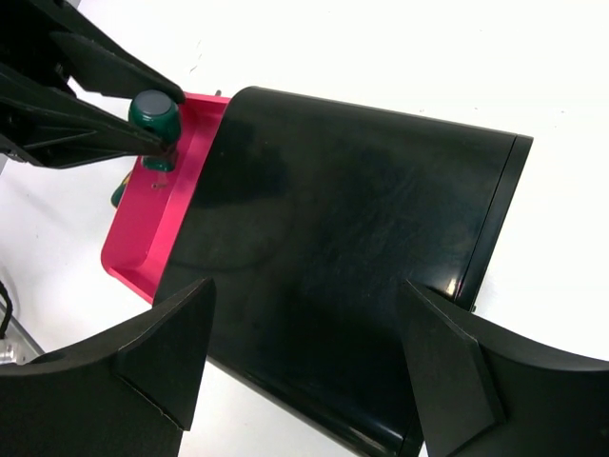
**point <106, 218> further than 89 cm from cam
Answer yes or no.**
No

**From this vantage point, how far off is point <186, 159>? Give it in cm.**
About 34.8 cm

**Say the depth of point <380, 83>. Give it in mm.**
About 417 mm

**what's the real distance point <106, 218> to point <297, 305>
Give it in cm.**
About 46.0 cm

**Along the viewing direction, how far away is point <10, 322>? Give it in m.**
About 0.609 m

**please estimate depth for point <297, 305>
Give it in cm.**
About 21.4 cm

